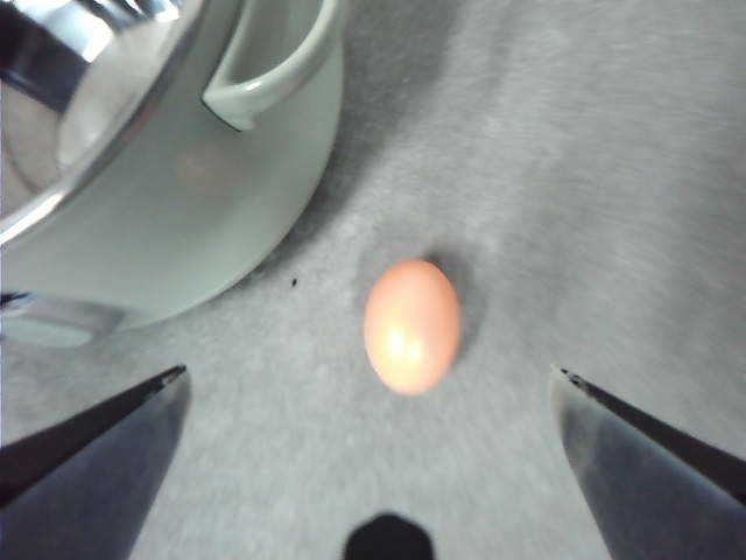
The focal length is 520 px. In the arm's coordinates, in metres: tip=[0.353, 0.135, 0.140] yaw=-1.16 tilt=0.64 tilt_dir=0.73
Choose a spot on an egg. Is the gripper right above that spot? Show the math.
Egg: at (410, 324)
Going straight down, the gripper lands at: (430, 389)
Error right in the image ~ -0.007 m
Error up in the image ~ 0.027 m
Image right, in the arm's axes = (cos(yaw), sin(yaw)) = (cos(-1.16), sin(-1.16)) = (0.399, -0.917)
Image up, in the arm's axes = (-sin(yaw), cos(yaw)) = (0.917, 0.399)
Move = error right * image right + error up * image up = -0.007 * (0.399, -0.917) + 0.027 * (0.917, 0.399) = (0.022, 0.017) m
Goal = tip + move = (0.353, 0.135) + (0.022, 0.017) = (0.375, 0.152) m
Length of the move = sqrt(0.022**2 + 0.017**2) = 0.028 m
Lined up (within 0.02 m)? 0.028 >= 0.02, so no
